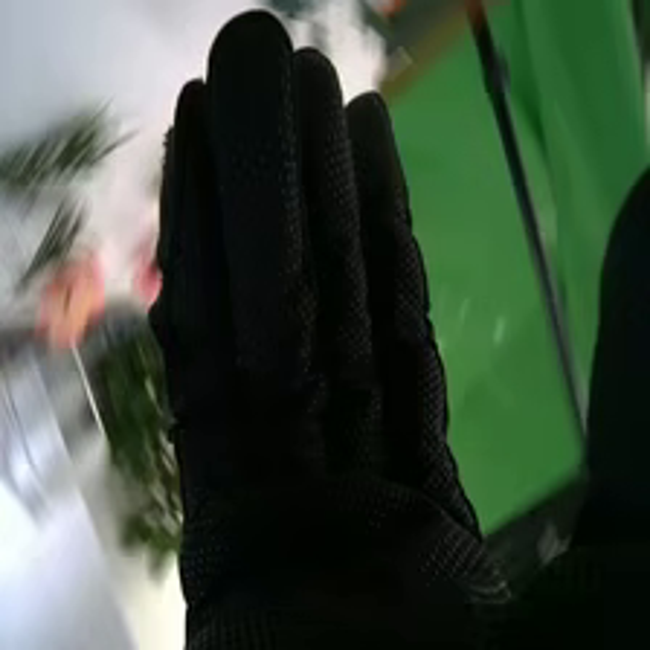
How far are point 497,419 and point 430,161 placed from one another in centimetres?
66.8

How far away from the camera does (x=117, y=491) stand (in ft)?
8.31

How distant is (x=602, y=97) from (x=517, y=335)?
0.57 metres

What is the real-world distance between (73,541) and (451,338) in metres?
2.62

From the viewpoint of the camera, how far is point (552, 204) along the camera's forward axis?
4.236 feet

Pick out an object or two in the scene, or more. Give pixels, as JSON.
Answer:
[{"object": "blurred orange-pink flower", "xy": [71, 300]}]

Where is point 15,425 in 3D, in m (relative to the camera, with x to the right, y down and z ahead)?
(-1.984, 0.366, 2.067)

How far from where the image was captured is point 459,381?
4.504ft

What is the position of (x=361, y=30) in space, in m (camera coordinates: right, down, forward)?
(0.027, -0.136, 0.270)

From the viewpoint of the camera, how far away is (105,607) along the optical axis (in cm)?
241.4

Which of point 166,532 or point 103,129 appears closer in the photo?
point 103,129

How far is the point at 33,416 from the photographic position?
6.930 feet

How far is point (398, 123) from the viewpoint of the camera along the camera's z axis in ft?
4.24

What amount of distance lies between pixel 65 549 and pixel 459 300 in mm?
2726

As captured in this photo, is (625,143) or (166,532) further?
(166,532)

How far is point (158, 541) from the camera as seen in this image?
2.77 metres

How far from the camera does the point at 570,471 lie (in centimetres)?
131.8

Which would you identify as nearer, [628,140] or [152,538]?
[628,140]
